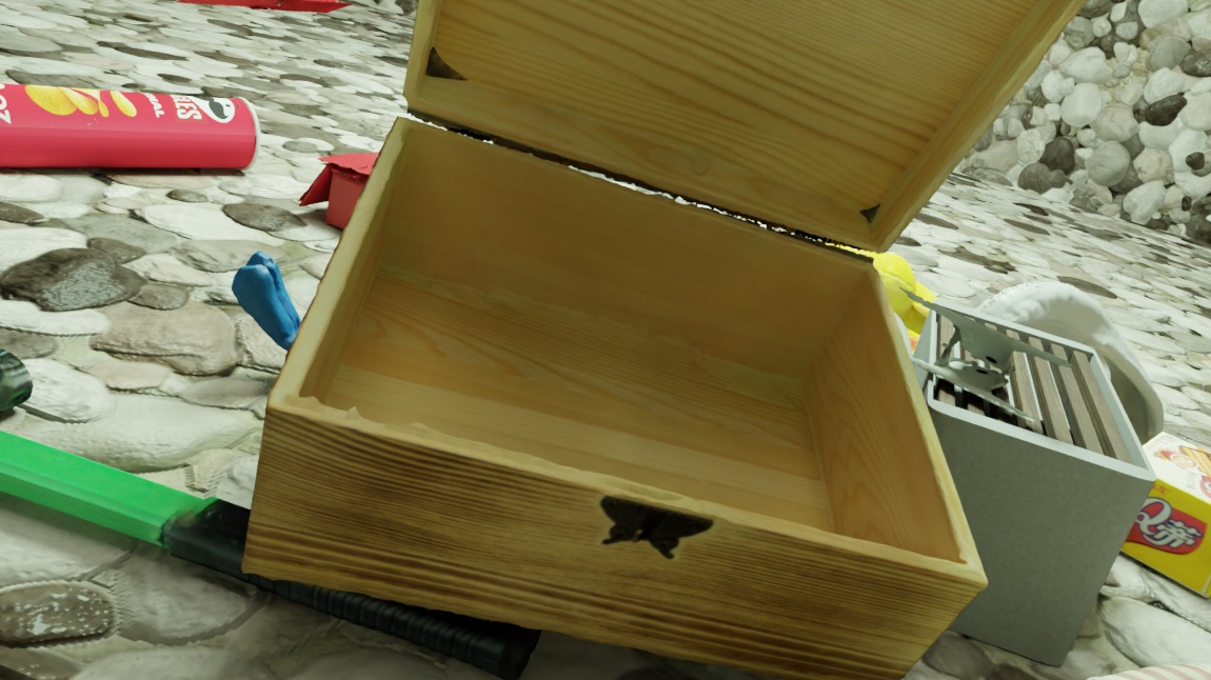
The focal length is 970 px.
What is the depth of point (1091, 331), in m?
0.728
